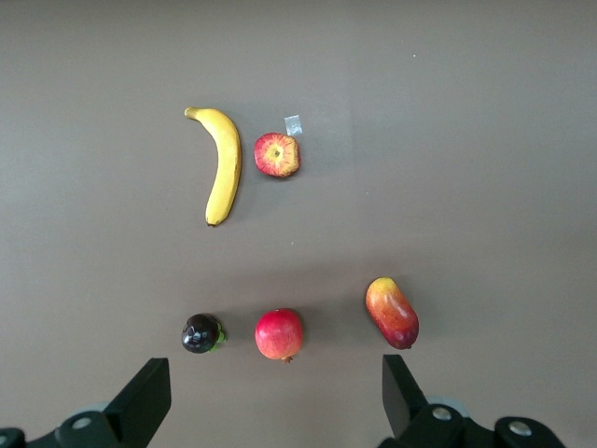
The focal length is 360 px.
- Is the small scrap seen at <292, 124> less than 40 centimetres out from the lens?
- no
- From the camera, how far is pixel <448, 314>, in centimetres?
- 60.6 centimetres
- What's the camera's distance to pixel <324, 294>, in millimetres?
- 611 millimetres
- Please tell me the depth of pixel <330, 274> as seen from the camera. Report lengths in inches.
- 23.9 inches
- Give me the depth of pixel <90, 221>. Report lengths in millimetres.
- 613 millimetres
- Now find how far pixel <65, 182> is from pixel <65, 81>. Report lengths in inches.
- 6.4 inches
